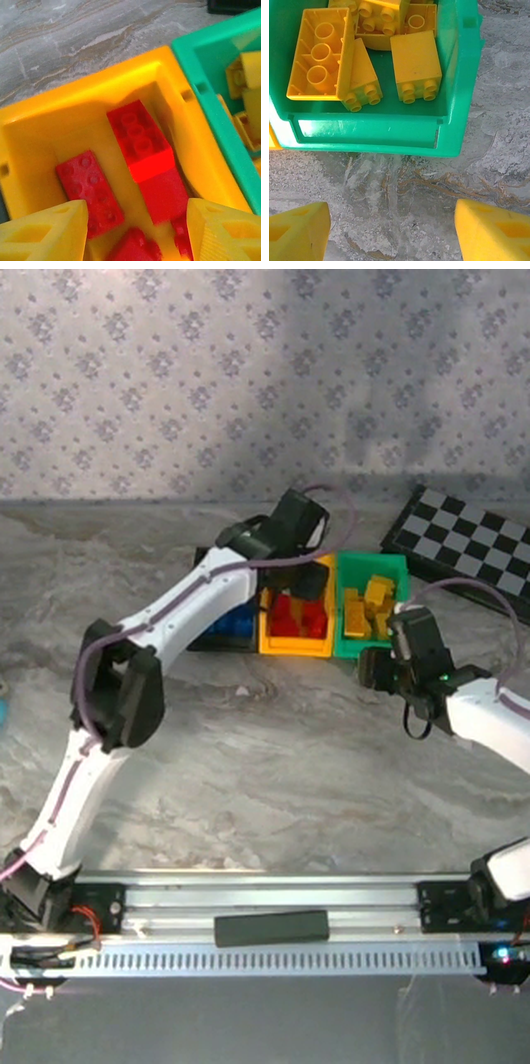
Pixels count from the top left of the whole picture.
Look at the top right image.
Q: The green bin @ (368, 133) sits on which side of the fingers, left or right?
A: Left
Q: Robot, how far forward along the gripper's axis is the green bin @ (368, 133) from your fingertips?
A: Approximately 2 inches
